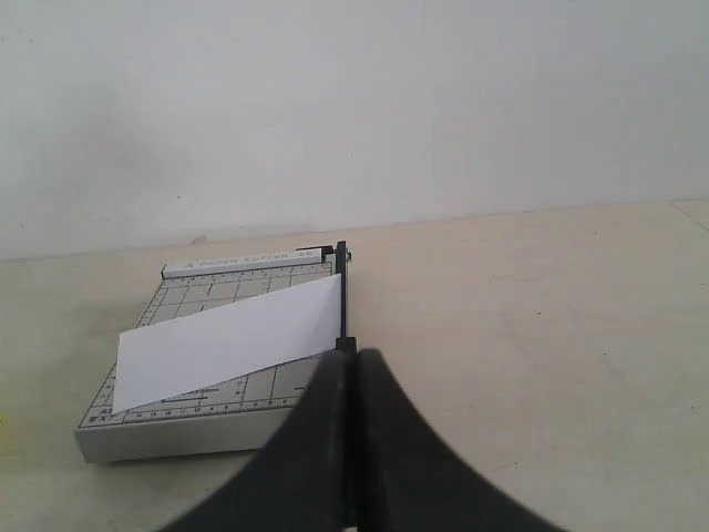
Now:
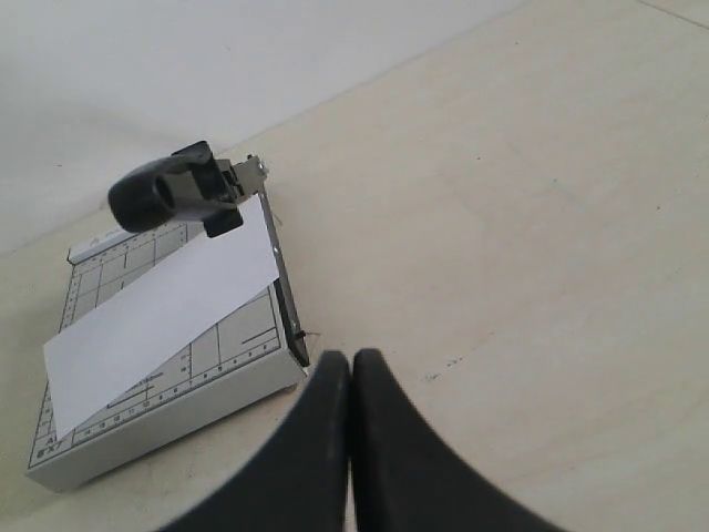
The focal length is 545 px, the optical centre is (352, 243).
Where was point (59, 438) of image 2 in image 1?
[113, 412]
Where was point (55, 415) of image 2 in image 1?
[114, 392]
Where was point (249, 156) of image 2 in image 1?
[341, 242]
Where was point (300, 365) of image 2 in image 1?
hidden
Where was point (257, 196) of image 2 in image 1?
[339, 275]
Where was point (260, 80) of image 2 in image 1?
[367, 186]
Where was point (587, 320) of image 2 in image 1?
[603, 478]
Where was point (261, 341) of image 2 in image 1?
hidden
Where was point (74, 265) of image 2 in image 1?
[164, 279]
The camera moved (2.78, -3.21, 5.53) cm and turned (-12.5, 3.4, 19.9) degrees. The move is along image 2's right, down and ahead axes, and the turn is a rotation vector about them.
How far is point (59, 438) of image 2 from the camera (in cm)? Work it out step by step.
Same point in image 1: (113, 412)
Lens distortion: small
Corrected for the turn = (113, 412) rotated by (12.5, -3.4, -19.9) degrees = (139, 366)
Disparity in x = 139 - 59 = 80 px
Pixels from centre = 139 - 352 = -213 px
Depth = (focal length * move right - pixels from centre * move ahead) / disparity = (545 * 2.78 - (-213) * 5.53) / 80 = (1515.1 - (-1177.89)) / 80 = 2692.99 / 80 = 33.7 cm
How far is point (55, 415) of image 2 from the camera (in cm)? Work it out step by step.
Same point in image 1: (114, 392)
Lens distortion: small
Corrected for the turn = (114, 392) rotated by (12.5, -3.4, -19.9) degrees = (132, 349)
Disparity in x = 132 - 55 = 77 px
Pixels from centre = 132 - 352 = -220 px
Depth = (focal length * move right - pixels from centre * move ahead) / disparity = (545 * 2.78 - (-220) * 5.53) / 77 = (1515.1 - (-1216.6)) / 77 = 2731.7 / 77 = 35.5 cm
